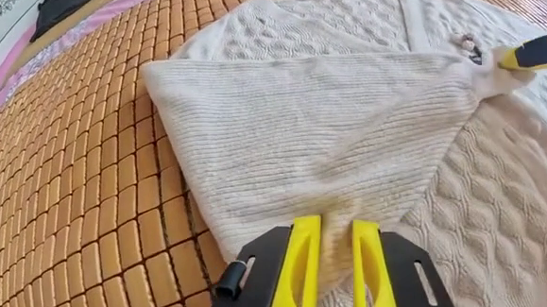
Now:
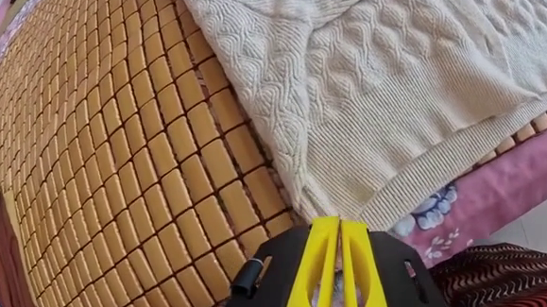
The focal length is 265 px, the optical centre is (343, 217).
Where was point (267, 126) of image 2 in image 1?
out of view
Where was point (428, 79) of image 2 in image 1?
[540, 298]
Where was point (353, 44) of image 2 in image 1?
[477, 263]
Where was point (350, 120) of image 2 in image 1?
out of view
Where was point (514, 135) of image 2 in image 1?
out of view
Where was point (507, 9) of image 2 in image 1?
out of view
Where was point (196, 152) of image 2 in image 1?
out of view
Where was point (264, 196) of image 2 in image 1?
out of view
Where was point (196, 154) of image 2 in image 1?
out of view
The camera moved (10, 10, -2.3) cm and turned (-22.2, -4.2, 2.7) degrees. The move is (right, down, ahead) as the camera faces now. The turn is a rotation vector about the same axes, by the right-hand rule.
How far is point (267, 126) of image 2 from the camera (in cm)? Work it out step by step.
In image 1: out of view, so can't triangulate
Depth by eye ≈ 19.1 cm
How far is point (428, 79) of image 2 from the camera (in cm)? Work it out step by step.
In image 1: (540, 298)
Lens distortion: too large to triangulate
Depth by eye ≈ 19.0 cm
